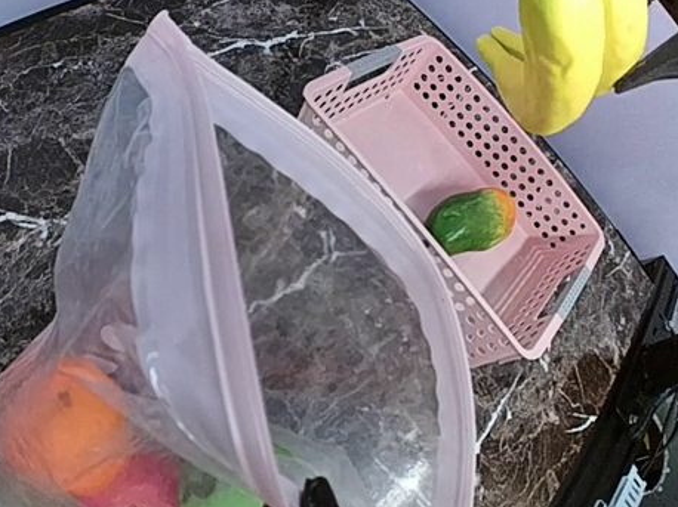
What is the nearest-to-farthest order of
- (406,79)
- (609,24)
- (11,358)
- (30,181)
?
1. (609,24)
2. (11,358)
3. (30,181)
4. (406,79)

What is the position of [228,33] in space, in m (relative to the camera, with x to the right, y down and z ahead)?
(-0.117, -0.240, 0.507)

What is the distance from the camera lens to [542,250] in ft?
1.780

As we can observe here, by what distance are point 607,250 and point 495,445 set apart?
1.121 feet

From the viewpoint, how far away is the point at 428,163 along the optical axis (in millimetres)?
539

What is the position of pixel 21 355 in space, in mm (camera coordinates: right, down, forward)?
(-222, 75, 305)

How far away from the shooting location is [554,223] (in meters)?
0.531

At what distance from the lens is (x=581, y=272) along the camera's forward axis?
45.5 cm

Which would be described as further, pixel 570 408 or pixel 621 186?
pixel 621 186

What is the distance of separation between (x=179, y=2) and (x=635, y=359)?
2.259 feet

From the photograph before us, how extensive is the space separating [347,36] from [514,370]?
1.402ft

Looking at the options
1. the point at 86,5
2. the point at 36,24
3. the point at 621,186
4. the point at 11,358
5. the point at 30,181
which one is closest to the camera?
the point at 11,358

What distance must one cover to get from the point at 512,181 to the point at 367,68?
0.211m

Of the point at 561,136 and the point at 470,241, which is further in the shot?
the point at 561,136

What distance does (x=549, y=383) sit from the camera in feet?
1.618

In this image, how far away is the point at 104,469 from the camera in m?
0.154

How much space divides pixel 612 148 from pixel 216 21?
0.571m

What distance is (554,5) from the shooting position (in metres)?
0.147

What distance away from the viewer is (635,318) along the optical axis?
0.601 meters

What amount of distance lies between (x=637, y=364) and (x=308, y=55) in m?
0.542

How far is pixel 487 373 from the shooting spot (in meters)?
0.466

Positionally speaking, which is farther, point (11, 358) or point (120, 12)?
point (120, 12)

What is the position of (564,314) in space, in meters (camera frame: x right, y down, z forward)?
(0.202, 0.055, 0.423)
